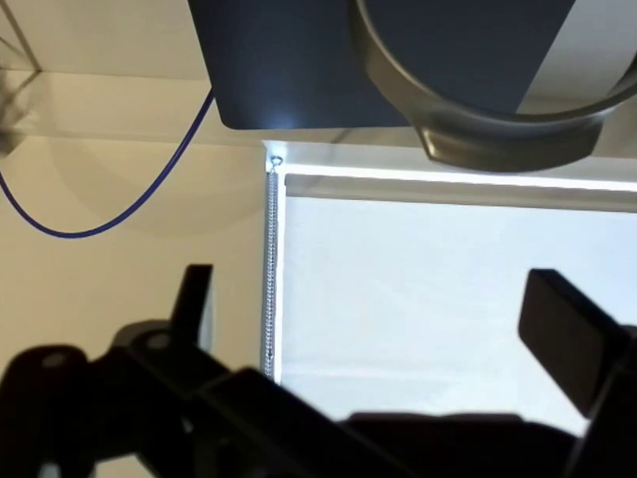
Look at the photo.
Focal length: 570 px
**Give an estimate of the distance between the machine seen at 294,44 and the spot at pixel 136,349.**
258 mm

**What's the distance to the machine seen at 294,44 from the camera position?**
329 mm

**How far from the camera would you say the spot at pixel 483,204 is?**
970 mm

**When you look at this picture and think about how far things are from the camera, which would you say is nearer, the spot at pixel 136,349 or the spot at pixel 418,171?**
the spot at pixel 136,349

**what's the real distance the spot at pixel 418,171 to the spot at pixel 263,462**
864 mm

**is the camera less than 1300 mm away from the spot at pixel 72,309**
yes

**Can you tell how far the spot at pixel 263,462 is from the camera?**
81 mm

